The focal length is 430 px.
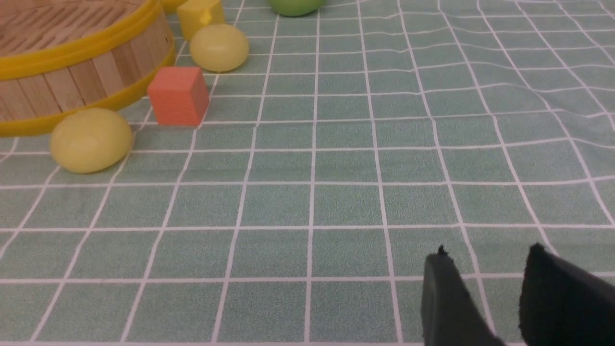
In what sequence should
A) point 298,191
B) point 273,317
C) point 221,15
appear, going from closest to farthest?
point 273,317
point 298,191
point 221,15

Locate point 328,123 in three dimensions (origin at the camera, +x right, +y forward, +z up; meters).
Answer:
(0.009, 0.352, 0.046)

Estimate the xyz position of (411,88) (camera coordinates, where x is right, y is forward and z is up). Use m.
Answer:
(0.082, 0.379, 0.081)

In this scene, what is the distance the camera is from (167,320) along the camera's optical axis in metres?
0.24

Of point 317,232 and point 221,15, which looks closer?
point 317,232

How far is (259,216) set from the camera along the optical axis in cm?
28.8

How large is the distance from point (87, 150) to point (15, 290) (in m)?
0.10

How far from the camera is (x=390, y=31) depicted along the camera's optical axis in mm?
457

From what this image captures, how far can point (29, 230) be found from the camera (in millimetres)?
295

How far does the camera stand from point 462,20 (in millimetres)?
475

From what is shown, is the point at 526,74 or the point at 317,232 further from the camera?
the point at 526,74

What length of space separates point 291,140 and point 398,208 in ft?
0.35

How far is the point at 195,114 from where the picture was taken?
358 millimetres

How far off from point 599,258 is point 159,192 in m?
0.28

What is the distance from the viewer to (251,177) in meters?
0.32

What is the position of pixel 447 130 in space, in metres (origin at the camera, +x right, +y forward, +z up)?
(0.099, 0.331, 0.038)

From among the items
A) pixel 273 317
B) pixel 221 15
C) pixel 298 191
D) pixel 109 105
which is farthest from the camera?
pixel 221 15

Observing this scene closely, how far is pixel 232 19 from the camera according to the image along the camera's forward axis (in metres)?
0.53

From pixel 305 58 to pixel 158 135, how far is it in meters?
0.17

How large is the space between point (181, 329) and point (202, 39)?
285 millimetres

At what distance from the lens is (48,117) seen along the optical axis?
36.0cm

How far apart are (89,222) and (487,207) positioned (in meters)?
0.26

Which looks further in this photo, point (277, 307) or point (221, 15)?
point (221, 15)
